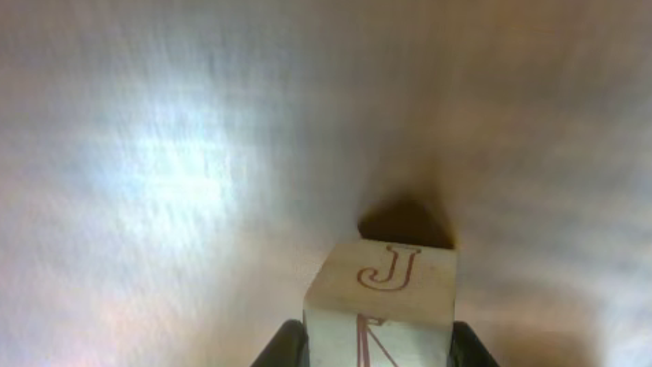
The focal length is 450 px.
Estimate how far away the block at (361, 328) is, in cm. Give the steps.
Physical size: about 2.7 cm
Edges: (304, 322), (450, 339)
Size in the image = sqrt((450 - 304)^2 + (339 - 322)^2) = 147 px
Distance = focal length * physical size / size in the image = 450 * 2.7 / 147 = 8.3 cm
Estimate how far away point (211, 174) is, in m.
0.12
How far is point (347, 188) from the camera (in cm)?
11.1
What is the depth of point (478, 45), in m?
0.08
